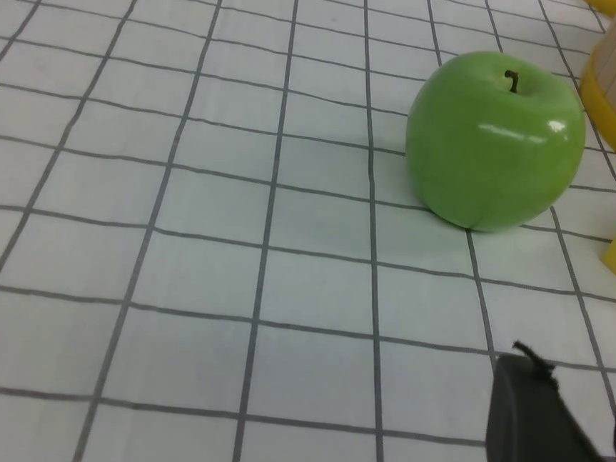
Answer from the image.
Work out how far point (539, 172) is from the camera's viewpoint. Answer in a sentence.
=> From the viewpoint of this photo, point (539, 172) is 26.7 centimeters away.
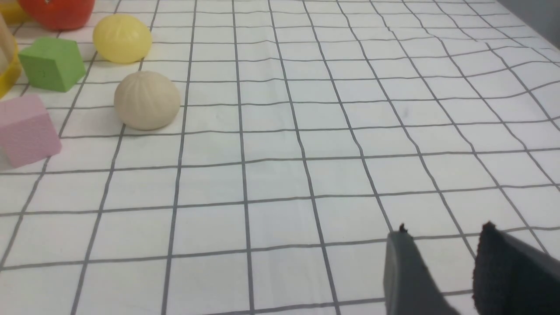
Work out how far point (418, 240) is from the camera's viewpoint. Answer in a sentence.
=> From the viewpoint of this photo, point (418, 240) is 26.5 centimeters away.
